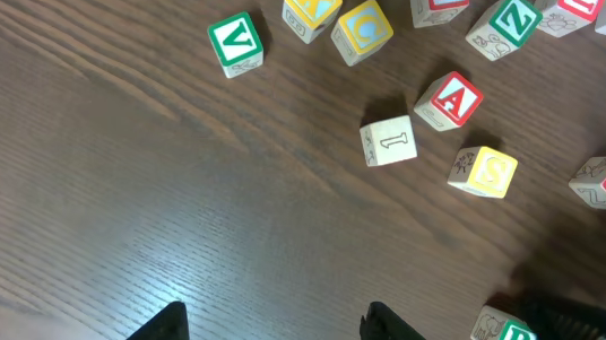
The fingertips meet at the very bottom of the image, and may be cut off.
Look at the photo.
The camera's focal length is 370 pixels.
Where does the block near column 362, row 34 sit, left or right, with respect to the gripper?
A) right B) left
A)

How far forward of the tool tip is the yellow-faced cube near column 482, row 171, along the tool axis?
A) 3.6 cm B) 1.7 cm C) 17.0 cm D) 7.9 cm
C)

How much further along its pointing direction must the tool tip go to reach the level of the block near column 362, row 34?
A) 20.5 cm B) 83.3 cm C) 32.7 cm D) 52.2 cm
A)

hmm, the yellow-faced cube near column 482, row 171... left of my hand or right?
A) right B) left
A)

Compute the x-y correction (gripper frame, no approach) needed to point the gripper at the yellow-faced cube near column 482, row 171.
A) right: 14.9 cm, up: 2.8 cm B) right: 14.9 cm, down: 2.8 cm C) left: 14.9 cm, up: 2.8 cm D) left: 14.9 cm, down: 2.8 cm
B)

